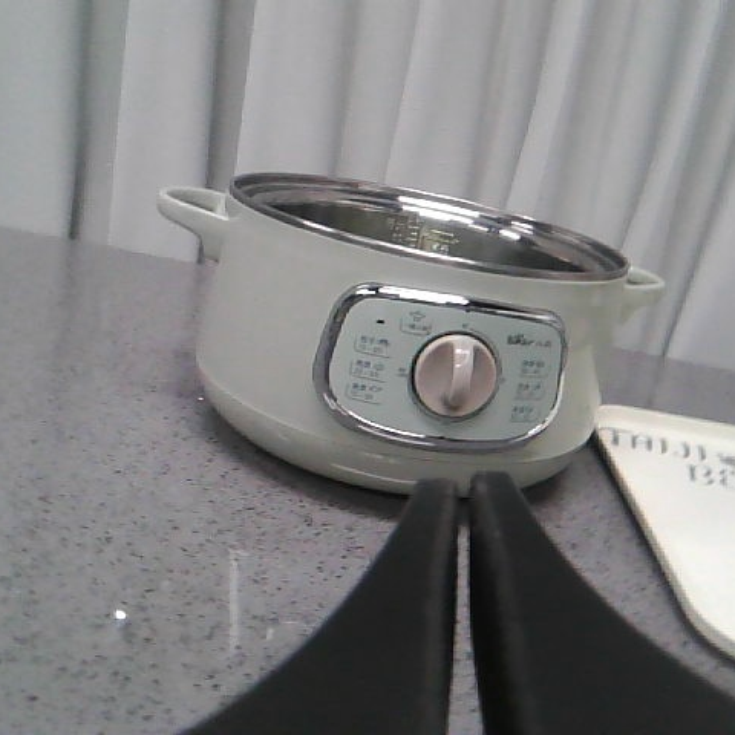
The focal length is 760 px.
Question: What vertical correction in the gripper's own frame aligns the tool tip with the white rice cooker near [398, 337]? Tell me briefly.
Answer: The gripper should go 5.6 cm down.

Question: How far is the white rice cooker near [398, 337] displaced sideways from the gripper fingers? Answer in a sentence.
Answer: Seen from the wrist camera, the white rice cooker near [398, 337] is offset from the fingertips by 2.3 cm to the left.

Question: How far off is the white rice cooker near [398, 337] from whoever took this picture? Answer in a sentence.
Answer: From the lens, the white rice cooker near [398, 337] is about 34.4 cm away.

